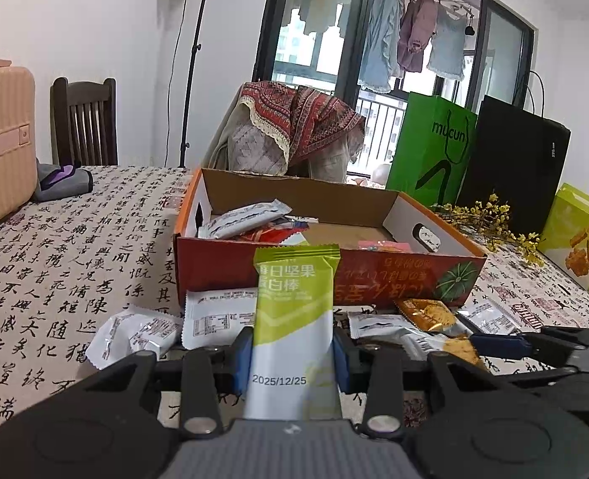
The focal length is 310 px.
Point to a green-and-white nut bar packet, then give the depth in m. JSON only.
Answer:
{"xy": [293, 312], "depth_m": 0.144}

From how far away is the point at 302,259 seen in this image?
0.571 ft

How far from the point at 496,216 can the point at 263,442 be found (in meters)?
0.741

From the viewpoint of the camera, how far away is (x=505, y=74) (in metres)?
2.257

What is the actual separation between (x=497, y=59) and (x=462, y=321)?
3.427 meters

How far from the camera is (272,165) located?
3.656ft

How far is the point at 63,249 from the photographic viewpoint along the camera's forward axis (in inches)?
11.74

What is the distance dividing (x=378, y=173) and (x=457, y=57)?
174.6cm

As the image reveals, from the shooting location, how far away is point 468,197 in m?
0.680

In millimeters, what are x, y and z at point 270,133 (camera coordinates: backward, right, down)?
(-1116, -89, -393)

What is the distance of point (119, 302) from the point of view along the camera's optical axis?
0.246 meters

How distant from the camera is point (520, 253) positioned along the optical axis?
560 millimetres

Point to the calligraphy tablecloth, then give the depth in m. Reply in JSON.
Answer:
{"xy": [44, 270], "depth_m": 0.256}

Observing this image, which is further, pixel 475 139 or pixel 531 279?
pixel 475 139

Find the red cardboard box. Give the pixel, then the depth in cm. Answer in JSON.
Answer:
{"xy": [380, 270], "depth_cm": 27.9}

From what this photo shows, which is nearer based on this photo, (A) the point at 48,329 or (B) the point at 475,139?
(A) the point at 48,329

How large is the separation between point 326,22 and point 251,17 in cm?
117.9

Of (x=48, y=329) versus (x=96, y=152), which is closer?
(x=48, y=329)

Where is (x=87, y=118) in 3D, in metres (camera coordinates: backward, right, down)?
(-0.792, -0.659, -0.400)

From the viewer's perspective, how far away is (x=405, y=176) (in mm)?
675
